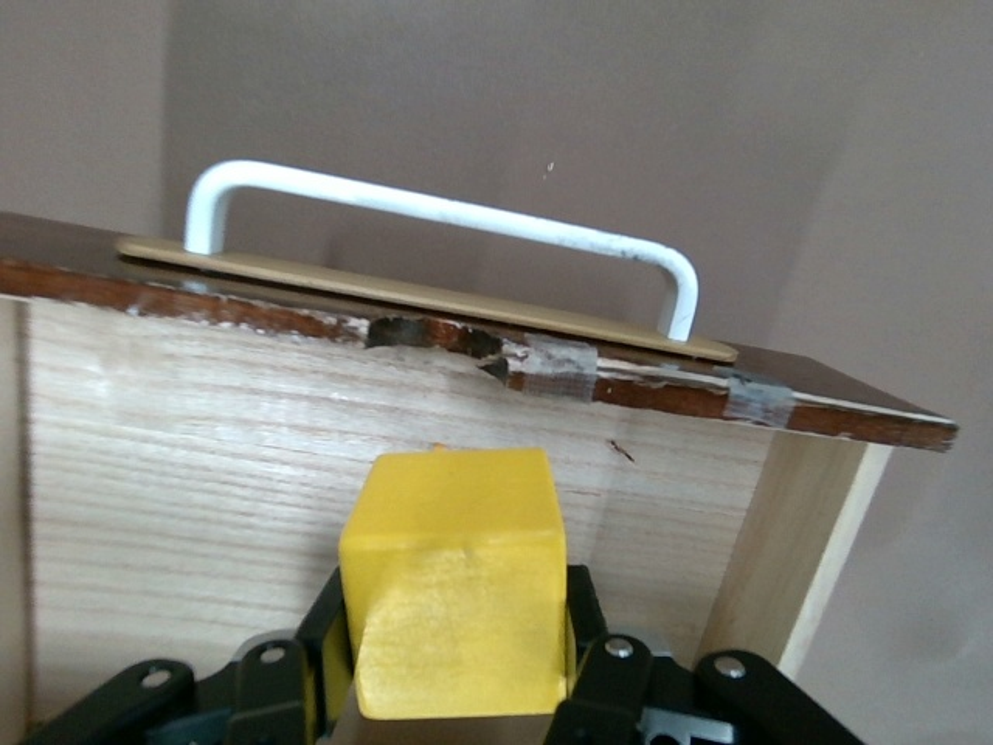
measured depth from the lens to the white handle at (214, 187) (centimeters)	17.7
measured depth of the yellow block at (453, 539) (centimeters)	13.3
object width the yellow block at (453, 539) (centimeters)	5.0
